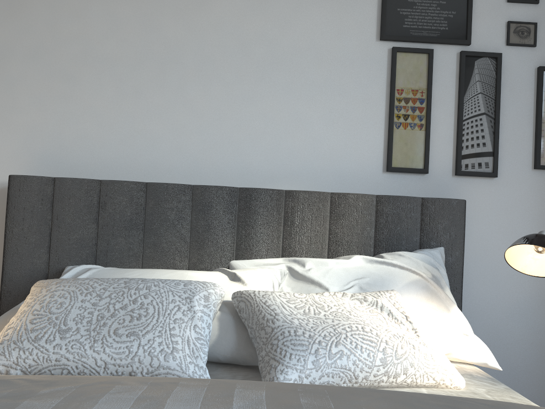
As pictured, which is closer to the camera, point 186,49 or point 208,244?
point 208,244

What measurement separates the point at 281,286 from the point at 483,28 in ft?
4.39

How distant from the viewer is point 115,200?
1.78 meters

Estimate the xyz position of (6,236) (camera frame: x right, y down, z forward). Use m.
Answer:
(-0.96, 0.12, 1.77)

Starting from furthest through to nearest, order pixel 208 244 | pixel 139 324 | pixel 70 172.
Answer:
1. pixel 70 172
2. pixel 208 244
3. pixel 139 324

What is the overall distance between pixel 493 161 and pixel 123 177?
4.85ft

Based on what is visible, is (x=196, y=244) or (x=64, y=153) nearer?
(x=196, y=244)

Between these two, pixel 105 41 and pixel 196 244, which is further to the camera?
pixel 105 41

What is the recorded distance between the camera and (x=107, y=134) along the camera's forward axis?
1962 mm

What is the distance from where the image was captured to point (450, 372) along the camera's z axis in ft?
3.84

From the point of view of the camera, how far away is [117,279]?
124 centimetres

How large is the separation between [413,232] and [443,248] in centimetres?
12

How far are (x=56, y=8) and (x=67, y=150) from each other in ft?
1.90

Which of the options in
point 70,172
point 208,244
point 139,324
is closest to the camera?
point 139,324

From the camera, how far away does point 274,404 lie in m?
0.75

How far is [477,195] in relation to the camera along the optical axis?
1.96m

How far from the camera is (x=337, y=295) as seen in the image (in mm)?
1347

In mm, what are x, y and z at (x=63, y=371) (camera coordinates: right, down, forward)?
(-444, 354, 1033)

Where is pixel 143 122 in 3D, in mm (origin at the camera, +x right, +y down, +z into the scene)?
(-514, -325, 1967)

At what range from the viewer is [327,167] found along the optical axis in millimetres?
1963

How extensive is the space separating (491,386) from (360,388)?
501mm

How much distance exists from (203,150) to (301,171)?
0.40 m

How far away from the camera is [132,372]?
1032 mm
